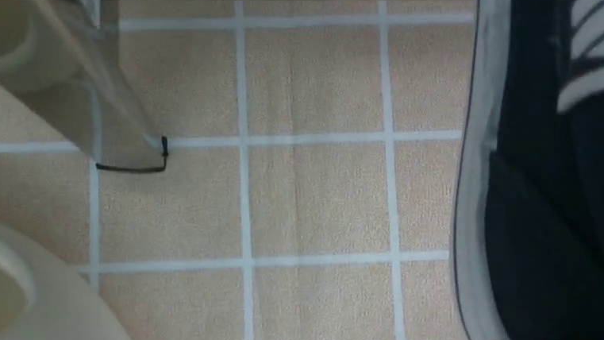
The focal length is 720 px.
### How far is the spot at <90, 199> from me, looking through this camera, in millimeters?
About 225 mm.

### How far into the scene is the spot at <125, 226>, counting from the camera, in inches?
About 8.8 in.

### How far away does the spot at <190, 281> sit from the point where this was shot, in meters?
About 0.223 m.

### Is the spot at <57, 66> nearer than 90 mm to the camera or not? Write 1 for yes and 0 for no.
0

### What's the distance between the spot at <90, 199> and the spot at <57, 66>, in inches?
About 4.2 in.

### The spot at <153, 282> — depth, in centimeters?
About 22.2 cm.

